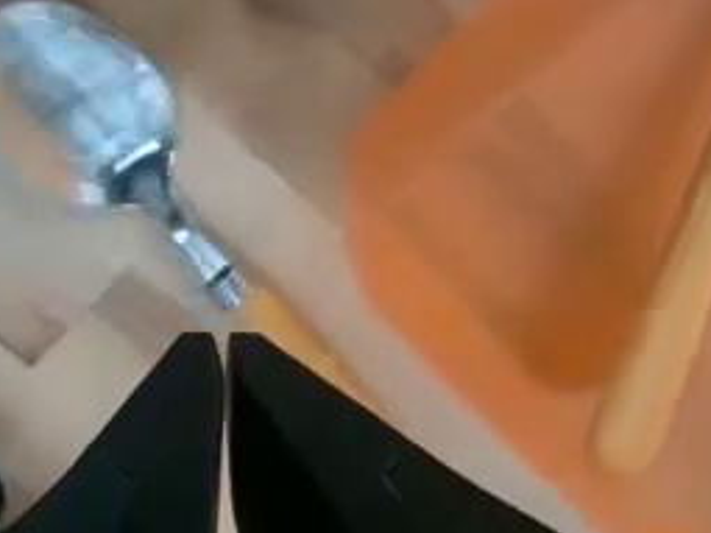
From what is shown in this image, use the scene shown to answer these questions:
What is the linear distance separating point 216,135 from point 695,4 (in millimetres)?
122

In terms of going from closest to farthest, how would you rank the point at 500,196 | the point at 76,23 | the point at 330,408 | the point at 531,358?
the point at 330,408
the point at 76,23
the point at 500,196
the point at 531,358

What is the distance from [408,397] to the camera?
270 mm

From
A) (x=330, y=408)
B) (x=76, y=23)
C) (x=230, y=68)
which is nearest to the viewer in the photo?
(x=330, y=408)

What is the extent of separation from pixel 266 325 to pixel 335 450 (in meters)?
0.177

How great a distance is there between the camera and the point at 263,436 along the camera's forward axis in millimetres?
86

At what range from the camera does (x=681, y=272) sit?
0.235 metres

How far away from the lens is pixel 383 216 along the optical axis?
0.815 feet

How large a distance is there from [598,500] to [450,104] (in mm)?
131

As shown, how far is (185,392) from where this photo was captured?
8.7 cm

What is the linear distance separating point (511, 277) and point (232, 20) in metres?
0.103

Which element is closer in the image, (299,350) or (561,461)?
(299,350)

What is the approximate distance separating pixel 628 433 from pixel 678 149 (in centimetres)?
7.5

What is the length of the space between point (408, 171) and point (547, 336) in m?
0.064

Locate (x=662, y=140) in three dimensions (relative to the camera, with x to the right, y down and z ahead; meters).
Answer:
(0.077, -0.033, 0.255)

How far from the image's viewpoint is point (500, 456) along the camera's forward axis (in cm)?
28.3

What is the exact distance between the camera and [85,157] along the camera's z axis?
0.215 meters

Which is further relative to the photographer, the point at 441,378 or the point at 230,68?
the point at 441,378

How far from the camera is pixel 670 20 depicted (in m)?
0.243

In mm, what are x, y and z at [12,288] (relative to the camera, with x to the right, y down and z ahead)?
(-93, 6, 235)

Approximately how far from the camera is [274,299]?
251 mm

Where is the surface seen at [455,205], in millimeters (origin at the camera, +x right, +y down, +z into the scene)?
(25, -16, 251)

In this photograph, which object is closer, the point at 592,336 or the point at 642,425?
the point at 642,425
